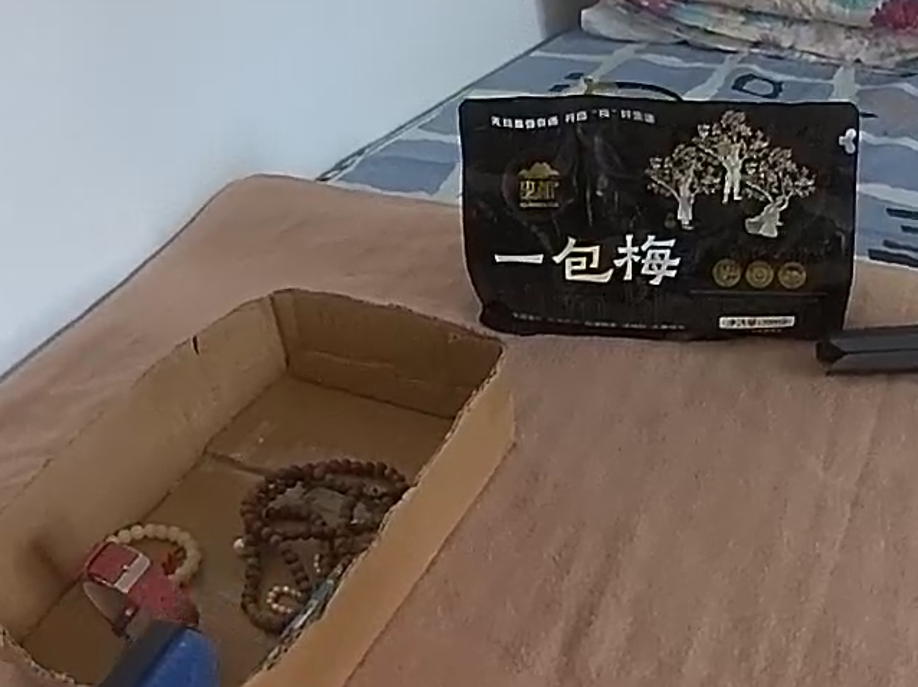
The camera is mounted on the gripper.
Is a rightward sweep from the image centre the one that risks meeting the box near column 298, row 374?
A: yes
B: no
B

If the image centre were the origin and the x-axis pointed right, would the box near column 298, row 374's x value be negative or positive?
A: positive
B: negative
B

